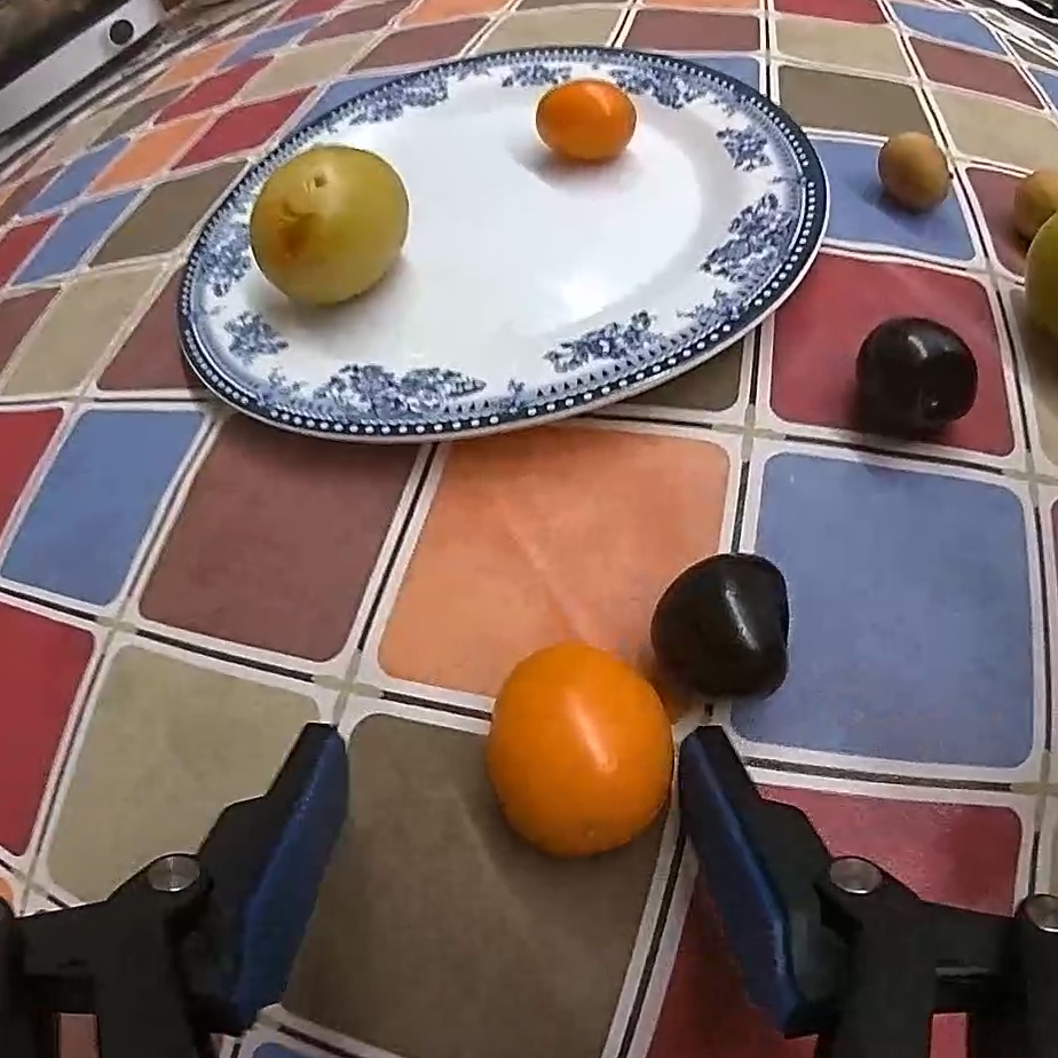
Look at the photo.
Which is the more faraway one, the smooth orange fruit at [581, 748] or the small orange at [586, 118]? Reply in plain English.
Between the smooth orange fruit at [581, 748] and the small orange at [586, 118], the greater distance from the camera belongs to the small orange.

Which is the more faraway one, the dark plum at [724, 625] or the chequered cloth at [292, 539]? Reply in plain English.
Between the dark plum at [724, 625] and the chequered cloth at [292, 539], the greater distance from the camera belongs to the chequered cloth.

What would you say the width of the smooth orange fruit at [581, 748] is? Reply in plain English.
The smooth orange fruit at [581, 748] is roughly 0.032 m across.

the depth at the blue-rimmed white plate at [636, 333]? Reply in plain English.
The depth of the blue-rimmed white plate at [636, 333] is 0.165 m.

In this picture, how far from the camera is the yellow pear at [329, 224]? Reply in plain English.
The picture puts the yellow pear at [329, 224] at a depth of 0.169 m.

